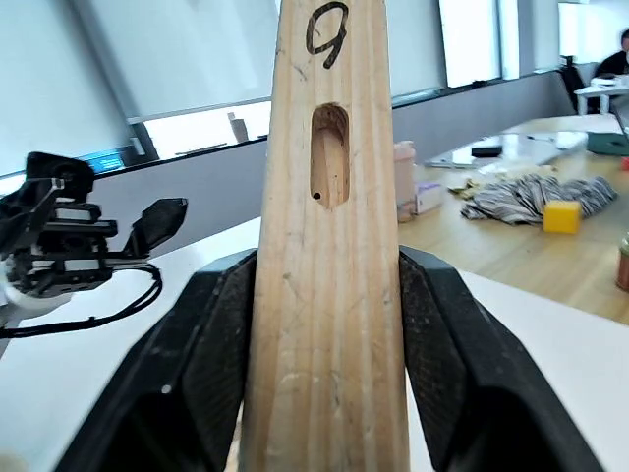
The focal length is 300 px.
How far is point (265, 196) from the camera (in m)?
0.087
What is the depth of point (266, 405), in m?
0.071
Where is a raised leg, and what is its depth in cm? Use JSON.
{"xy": [330, 99], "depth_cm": 9.5}
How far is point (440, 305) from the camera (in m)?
0.061
